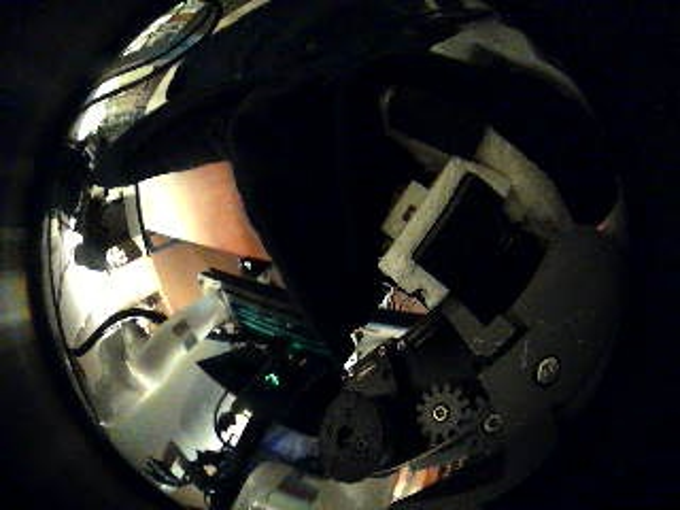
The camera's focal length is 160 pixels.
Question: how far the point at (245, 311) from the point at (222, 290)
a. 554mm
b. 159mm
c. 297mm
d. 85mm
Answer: d.

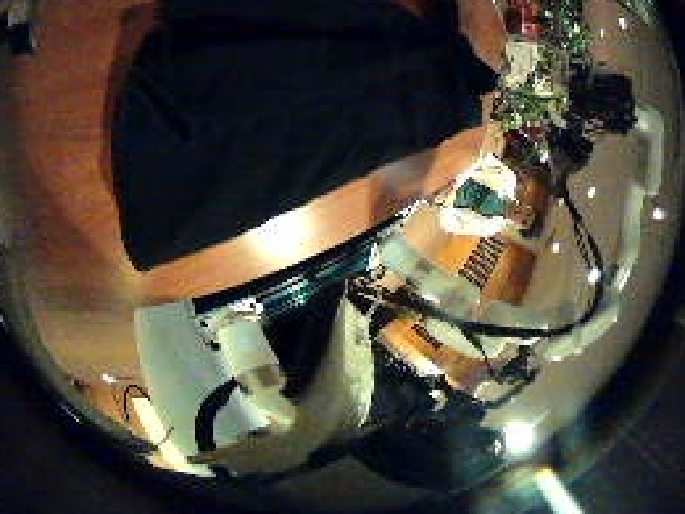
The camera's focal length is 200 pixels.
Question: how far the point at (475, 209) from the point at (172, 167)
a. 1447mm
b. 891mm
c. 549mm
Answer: a.

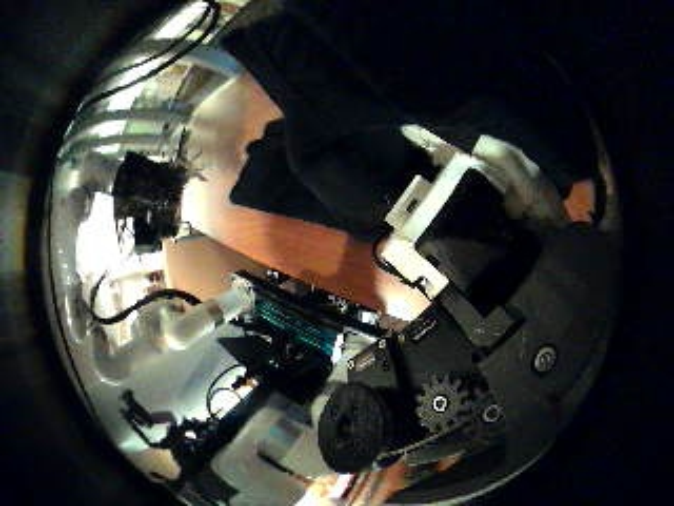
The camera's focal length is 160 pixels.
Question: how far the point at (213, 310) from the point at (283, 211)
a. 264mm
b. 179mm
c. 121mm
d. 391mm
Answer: d.

